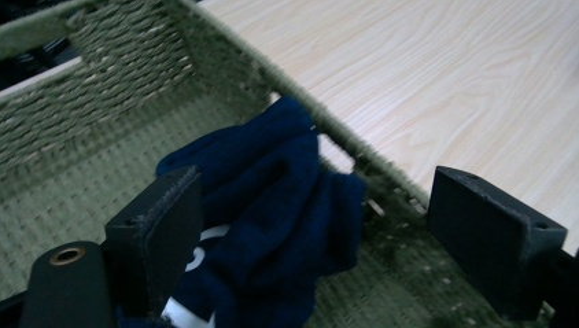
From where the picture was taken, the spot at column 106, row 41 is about 257 millimeters away.
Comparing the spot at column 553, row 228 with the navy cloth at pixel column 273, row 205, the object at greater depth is the navy cloth at pixel column 273, row 205.
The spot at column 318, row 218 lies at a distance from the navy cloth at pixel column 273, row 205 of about 25 millimeters.
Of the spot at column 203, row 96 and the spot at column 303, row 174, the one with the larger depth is the spot at column 203, row 96.
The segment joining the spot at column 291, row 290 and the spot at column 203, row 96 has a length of 232 millimeters.
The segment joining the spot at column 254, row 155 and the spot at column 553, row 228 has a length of 135 millimeters.
